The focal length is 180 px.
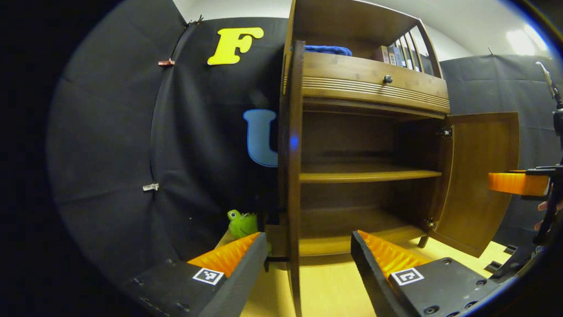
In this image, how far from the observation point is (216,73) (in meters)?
0.77

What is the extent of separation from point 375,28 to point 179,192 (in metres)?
1.36

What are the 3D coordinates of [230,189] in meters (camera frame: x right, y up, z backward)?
(-0.260, -0.174, -0.864)

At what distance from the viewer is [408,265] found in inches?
2.66

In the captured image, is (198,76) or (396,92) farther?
(198,76)

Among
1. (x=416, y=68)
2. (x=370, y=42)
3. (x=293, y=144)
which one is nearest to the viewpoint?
(x=293, y=144)

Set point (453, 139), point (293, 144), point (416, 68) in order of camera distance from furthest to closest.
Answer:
point (416, 68) → point (453, 139) → point (293, 144)

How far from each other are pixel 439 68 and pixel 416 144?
1.200 ft

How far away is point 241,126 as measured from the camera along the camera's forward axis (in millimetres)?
818

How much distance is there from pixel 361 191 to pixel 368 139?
0.29 m

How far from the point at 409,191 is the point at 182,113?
114.9 centimetres

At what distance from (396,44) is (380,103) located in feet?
2.03

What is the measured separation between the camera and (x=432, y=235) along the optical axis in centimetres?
42.2

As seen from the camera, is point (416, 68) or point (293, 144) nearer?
point (293, 144)

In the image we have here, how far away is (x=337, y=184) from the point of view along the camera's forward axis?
0.78 metres

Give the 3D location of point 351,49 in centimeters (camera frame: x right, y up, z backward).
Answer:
(34.6, 65.2, -71.9)

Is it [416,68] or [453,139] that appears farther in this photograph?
[416,68]

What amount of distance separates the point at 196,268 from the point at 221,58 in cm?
98.8

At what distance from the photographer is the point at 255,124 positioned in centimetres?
81.3

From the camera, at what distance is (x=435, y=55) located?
0.36 meters

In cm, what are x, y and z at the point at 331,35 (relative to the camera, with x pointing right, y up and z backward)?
(23.1, 73.8, -70.0)

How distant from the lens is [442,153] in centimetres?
41.5

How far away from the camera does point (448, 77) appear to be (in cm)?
80.6
